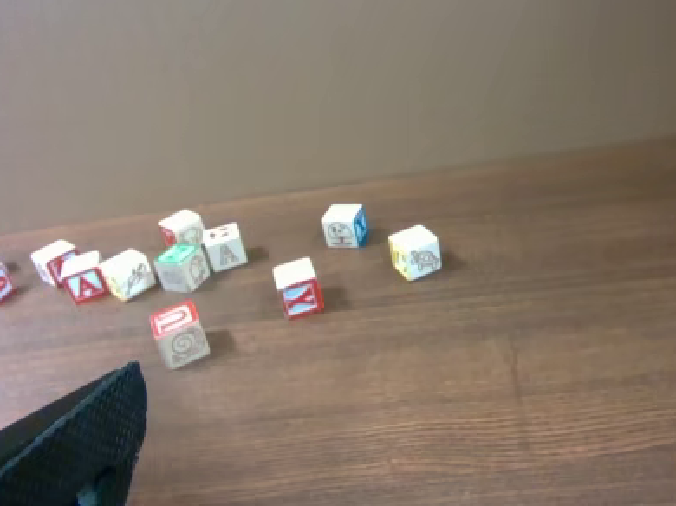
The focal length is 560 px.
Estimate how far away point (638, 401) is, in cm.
31.5
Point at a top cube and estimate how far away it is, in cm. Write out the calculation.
Position in the image: (345, 217)
Edges: (323, 226), (366, 226)
Span in pixels = 366 − 323 = 43 px
Physical span ≈ 3.9 cm
Distance from the camera = focal length × physical span ÷ span in pixels = 560 × 3.9 ÷ 43 = 50.8 cm
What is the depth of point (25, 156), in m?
0.617
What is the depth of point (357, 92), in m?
0.602
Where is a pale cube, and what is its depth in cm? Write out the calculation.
Position in the image: (127, 269)
Edges: (119, 255), (139, 294)
Span in pixels = √((139 − 119)² + (294 − 255)²) = 44 px
Physical span ≈ 3.7 cm
Distance from the camera = focal length × physical span ÷ span in pixels = 560 × 3.7 ÷ 44 = 47.1 cm
